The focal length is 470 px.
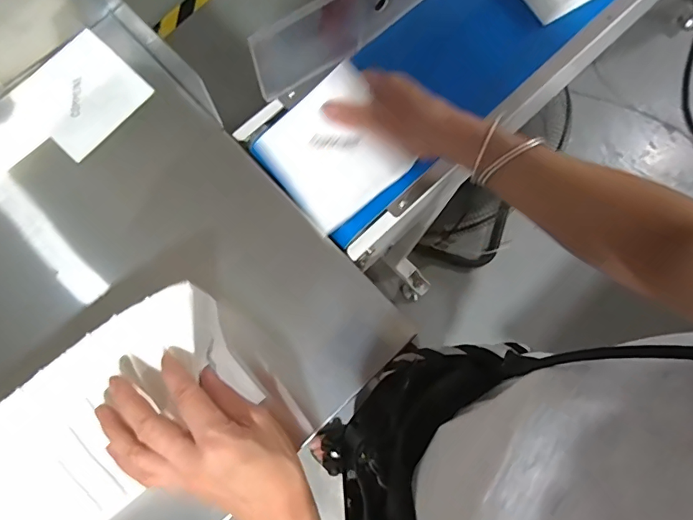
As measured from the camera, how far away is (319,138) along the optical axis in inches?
18.30

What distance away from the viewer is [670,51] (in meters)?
1.50

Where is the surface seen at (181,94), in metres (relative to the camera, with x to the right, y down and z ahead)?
(-0.184, -0.184, 0.511)

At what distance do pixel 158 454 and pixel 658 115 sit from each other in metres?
1.70

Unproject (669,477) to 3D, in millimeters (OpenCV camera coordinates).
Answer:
(129, 87, 192)

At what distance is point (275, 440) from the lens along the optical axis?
322mm

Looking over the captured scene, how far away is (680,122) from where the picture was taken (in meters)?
1.48

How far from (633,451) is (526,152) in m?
0.26

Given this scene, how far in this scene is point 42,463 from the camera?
1.094ft

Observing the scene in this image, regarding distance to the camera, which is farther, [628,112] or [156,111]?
[628,112]

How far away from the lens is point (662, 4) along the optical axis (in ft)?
4.77

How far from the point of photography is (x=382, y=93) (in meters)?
0.44

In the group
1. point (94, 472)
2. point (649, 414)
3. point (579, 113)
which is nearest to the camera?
point (649, 414)

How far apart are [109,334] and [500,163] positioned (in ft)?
1.15

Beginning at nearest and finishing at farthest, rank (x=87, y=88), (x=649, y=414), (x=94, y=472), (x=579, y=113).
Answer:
1. (x=649, y=414)
2. (x=94, y=472)
3. (x=87, y=88)
4. (x=579, y=113)

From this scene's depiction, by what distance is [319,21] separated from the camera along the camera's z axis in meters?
0.50

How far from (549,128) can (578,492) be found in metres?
0.99

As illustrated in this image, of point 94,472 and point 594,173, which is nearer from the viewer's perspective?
point 94,472

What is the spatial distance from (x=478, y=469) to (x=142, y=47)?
1.756ft

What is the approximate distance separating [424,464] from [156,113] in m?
0.45

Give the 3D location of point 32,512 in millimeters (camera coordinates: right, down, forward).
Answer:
(-230, 184, 332)

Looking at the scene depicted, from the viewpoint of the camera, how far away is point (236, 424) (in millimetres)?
315
